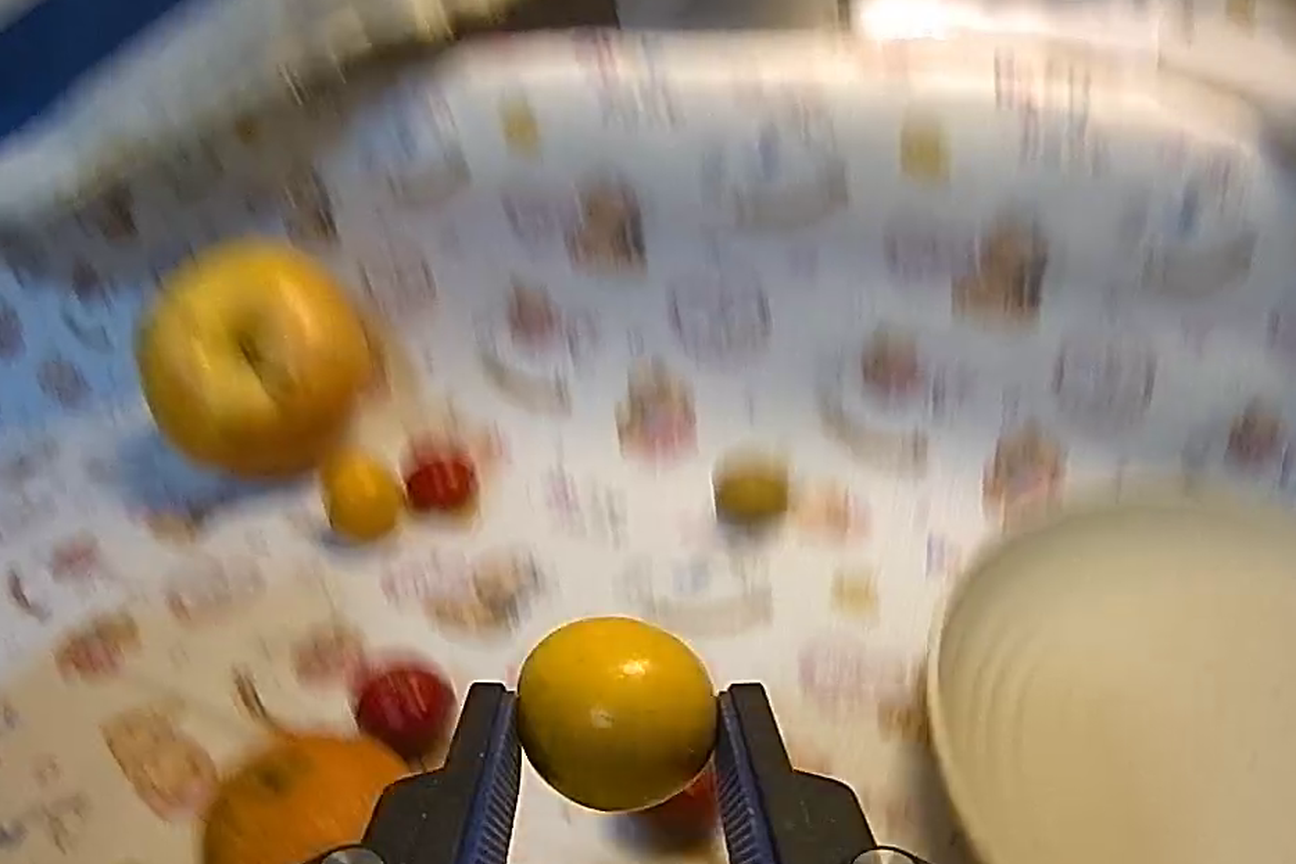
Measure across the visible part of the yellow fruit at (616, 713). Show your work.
Real size: about 2.8 cm
Edges: (616, 619), (616, 811)
Size in pixels = 811 - 619 = 192 px
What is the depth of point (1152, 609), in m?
0.22
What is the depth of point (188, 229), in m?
0.35
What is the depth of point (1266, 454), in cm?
23.1
